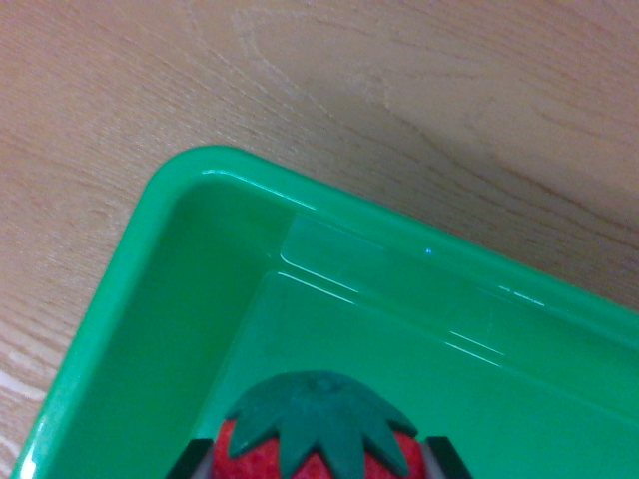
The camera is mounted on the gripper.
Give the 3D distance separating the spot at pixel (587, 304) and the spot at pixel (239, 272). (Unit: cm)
16
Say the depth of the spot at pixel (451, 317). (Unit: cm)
32
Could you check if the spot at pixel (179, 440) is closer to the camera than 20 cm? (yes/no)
No
